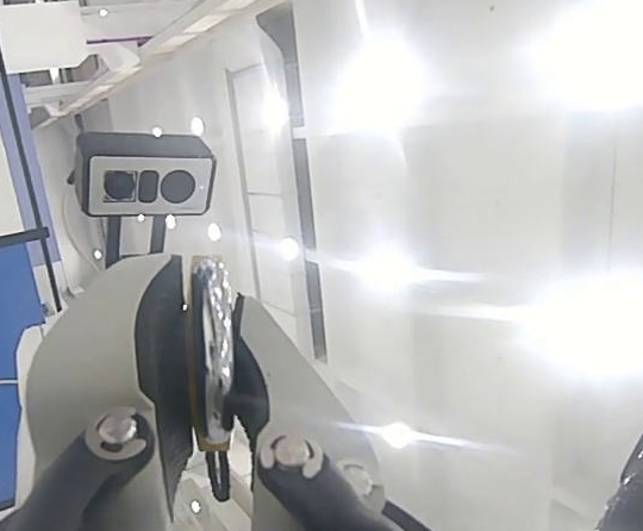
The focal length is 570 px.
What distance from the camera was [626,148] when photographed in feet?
13.792

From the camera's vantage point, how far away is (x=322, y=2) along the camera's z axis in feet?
17.919

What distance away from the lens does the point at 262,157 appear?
6.286 metres

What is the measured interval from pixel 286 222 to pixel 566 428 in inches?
129.20

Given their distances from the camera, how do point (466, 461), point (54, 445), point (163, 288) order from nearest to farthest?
point (54, 445)
point (163, 288)
point (466, 461)

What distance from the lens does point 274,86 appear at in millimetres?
5958

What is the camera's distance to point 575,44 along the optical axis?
4.264 meters

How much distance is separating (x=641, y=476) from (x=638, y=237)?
162.54 inches

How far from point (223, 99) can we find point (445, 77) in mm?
2729

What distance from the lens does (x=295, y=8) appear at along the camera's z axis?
5.676 m

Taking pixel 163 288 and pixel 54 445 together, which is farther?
pixel 163 288

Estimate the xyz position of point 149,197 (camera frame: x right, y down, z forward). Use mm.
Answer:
(-83, -34, 273)

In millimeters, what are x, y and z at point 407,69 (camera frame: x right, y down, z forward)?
(690, -1599, 5014)

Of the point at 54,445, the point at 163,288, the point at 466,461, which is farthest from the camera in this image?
the point at 466,461

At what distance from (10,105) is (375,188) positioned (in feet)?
11.093

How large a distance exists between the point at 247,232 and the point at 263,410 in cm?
668.2

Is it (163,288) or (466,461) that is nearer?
(163,288)

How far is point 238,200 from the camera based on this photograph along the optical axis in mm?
6696

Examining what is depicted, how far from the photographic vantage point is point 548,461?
473.9 centimetres

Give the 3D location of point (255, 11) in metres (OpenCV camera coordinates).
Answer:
(-0.683, -2.605, 6.033)

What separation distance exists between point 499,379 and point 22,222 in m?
3.868

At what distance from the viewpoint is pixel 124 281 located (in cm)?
10.9
